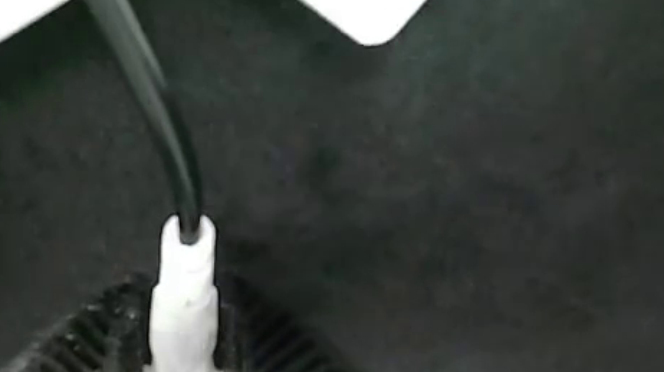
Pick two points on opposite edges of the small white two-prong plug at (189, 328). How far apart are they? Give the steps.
True size ≈ 1.3 cm
Edges: (148, 328), (217, 328)
Size in pixels = 217 − 148 = 69 px
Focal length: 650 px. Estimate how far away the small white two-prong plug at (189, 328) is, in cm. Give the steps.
Distance from the camera = focal length × true size ÷ size in pixels = 650 × 1.3 ÷ 69 = 12.2 cm
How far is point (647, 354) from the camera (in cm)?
14.6
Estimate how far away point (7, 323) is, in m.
0.154
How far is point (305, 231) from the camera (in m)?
0.133
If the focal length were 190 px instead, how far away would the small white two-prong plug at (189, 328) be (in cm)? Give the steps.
Distance from the camera = focal length × true size ÷ size in pixels = 190 × 1.3 ÷ 69 = 3.6 cm
